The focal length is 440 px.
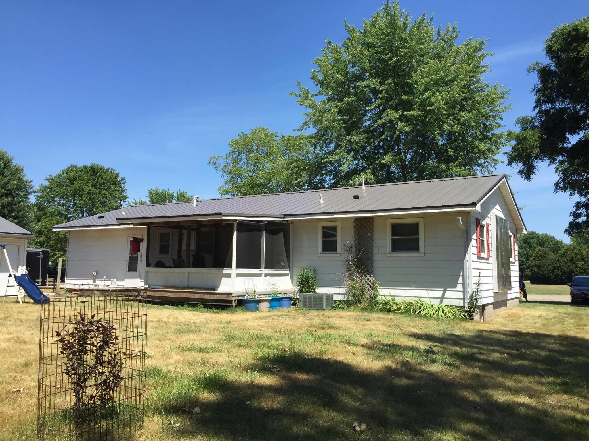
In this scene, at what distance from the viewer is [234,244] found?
13523 mm

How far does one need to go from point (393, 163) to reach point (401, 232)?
45.0 feet

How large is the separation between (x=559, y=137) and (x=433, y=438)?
24648 millimetres

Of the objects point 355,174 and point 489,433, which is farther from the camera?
point 355,174

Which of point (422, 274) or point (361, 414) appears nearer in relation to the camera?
point (361, 414)

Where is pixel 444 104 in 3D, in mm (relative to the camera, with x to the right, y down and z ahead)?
(8418, -6497, 24969)

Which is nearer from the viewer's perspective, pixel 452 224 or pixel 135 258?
pixel 452 224

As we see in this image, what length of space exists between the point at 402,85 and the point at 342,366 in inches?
942

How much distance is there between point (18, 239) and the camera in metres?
18.7

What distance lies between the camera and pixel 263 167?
43.9m

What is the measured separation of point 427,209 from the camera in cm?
1235

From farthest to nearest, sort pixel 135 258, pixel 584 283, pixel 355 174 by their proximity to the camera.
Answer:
1. pixel 355 174
2. pixel 584 283
3. pixel 135 258

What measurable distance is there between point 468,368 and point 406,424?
103 inches

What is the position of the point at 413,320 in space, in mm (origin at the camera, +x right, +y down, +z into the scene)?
(3081, 2577, 11469)

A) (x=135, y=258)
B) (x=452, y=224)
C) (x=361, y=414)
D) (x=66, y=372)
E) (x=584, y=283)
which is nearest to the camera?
(x=66, y=372)

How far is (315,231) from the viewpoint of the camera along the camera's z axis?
49.4 feet

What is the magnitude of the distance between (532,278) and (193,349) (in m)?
61.2

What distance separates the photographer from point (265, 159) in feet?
144

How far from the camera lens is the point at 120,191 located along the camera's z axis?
47812 millimetres

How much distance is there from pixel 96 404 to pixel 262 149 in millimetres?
42054

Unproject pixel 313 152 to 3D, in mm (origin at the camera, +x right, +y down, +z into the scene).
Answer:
(1258, -4494, 29266)

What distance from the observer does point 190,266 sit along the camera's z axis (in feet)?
56.6

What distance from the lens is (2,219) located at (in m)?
20.4
